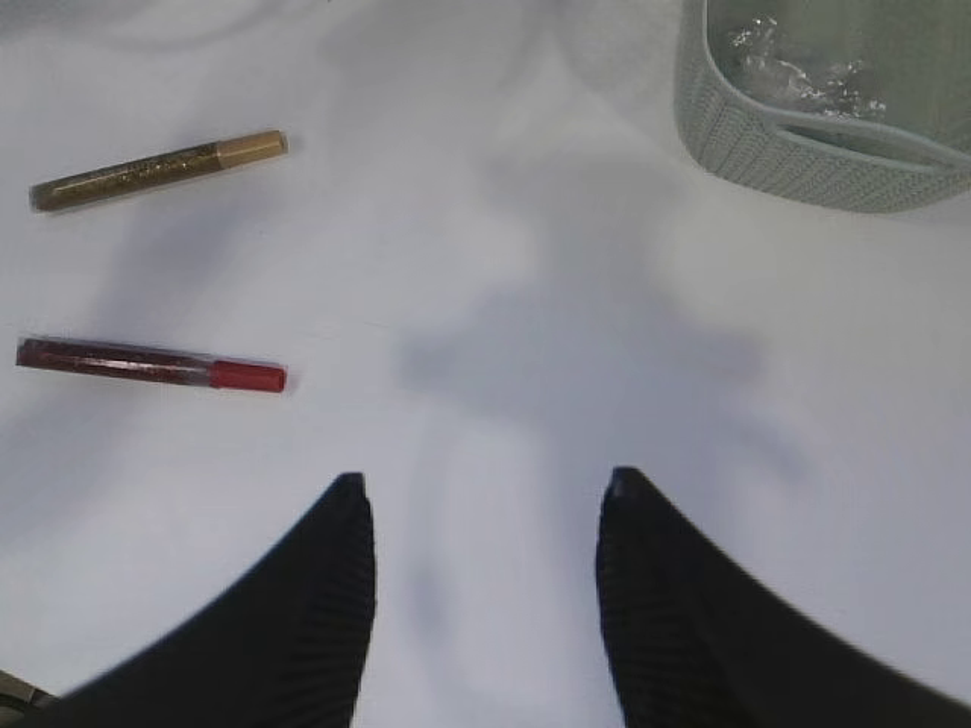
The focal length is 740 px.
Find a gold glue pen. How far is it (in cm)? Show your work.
Position in the image: (116, 181)
Endpoints: (30, 201), (284, 140)
Span in the image = √((284 − 30)² + (201 − 140)²) = 261 px
True span ≈ 13.1 cm
Depth = focal length × true span / span in the image = 740 × 13.1 / 261 = 37.1 cm
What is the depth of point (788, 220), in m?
0.375
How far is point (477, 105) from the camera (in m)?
0.395
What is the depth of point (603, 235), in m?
0.376
